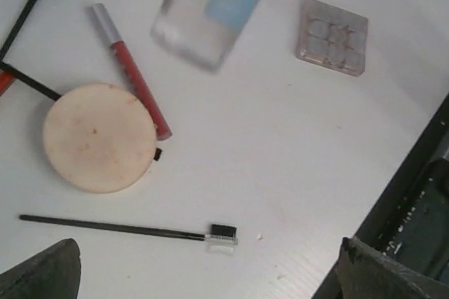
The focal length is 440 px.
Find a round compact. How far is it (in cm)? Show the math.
Pixel: (98, 125)
Endpoints: (75, 89), (124, 188)
Apparent size = √((124 − 75)² + (188 − 89)²) = 110 px
Real size ≈ 8.6 cm
Distance from the camera = focal length × real size ÷ apparent size = 440 × 8.6 ÷ 110 = 34.4 cm
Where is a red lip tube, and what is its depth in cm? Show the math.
Pixel: (104, 23)
Endpoints: (95, 5), (167, 138)
Apparent size = √((167 − 95)² + (138 − 5)²) = 151 px
Real size ≈ 13.4 cm
Distance from the camera = focal length × real size ÷ apparent size = 440 × 13.4 ÷ 151 = 39.0 cm
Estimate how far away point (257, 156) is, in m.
0.402
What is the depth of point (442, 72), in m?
0.483
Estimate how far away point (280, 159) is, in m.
0.408
